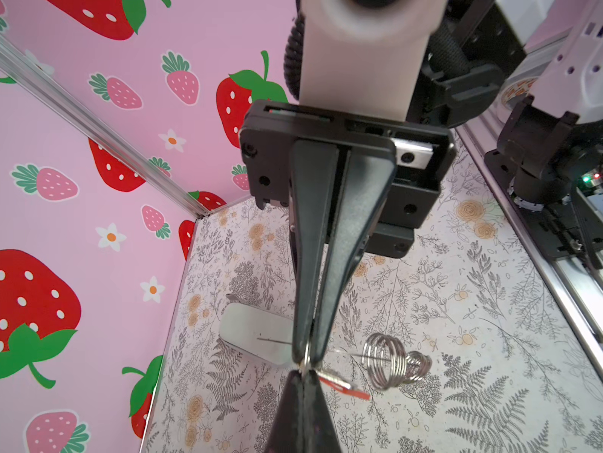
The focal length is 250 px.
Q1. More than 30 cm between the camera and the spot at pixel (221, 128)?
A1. yes

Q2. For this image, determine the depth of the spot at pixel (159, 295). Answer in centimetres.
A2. Close to 64.3 cm.

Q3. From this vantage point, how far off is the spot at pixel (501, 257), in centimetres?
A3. It's 36.3 cm away.

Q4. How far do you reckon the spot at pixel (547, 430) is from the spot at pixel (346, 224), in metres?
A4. Best guess: 0.360 m.

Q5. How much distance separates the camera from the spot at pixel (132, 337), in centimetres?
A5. It's roughly 55.8 cm from the lens.

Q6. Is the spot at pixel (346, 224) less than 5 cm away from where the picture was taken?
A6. no

